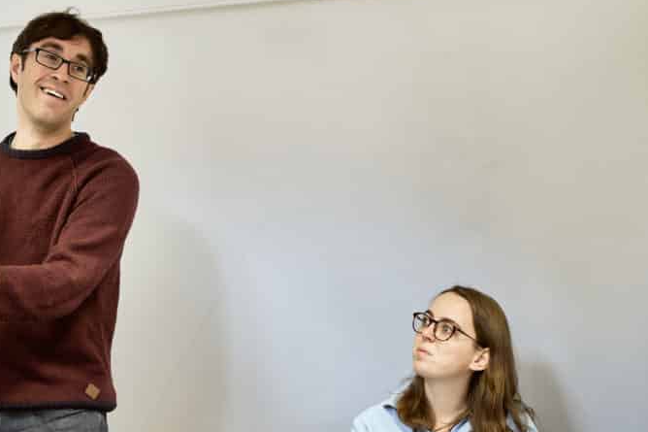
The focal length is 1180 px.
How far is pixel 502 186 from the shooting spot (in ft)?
11.2

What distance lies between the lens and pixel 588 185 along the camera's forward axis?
11.0 ft

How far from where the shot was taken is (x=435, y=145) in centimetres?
343

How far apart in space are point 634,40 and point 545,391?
1033 mm

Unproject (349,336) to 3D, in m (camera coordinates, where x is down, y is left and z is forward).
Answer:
(0.37, -0.08, 3.58)

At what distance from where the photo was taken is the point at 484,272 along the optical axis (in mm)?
3452

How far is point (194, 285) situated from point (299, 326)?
349mm

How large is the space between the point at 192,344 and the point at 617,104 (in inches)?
57.3

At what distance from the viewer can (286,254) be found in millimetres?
3569

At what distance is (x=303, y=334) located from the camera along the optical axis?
3597 mm

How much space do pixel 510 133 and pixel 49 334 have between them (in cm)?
157

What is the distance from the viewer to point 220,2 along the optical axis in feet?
11.4

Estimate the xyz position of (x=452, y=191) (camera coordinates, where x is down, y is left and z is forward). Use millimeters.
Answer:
(-70, -373, 3439)

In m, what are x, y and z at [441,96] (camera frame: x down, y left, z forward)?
(-0.34, -0.34, 3.39)

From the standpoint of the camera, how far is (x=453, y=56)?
338cm

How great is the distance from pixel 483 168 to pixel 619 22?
0.55m

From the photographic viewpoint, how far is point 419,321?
352 cm

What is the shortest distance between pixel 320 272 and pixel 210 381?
494 mm
